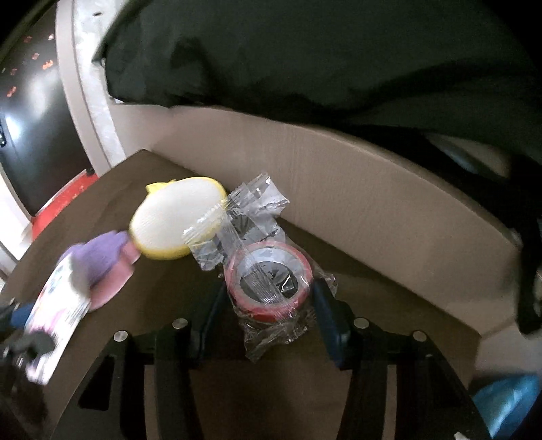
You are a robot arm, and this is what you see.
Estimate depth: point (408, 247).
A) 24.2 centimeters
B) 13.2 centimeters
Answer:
B
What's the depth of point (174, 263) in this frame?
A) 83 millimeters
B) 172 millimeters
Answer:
B
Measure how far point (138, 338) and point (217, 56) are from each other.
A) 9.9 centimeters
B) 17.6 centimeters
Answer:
B
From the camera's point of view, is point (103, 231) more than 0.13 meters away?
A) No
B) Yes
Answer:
B
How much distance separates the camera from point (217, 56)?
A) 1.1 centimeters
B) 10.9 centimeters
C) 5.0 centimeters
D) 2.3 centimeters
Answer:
B
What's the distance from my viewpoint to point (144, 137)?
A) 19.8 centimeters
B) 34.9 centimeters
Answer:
B
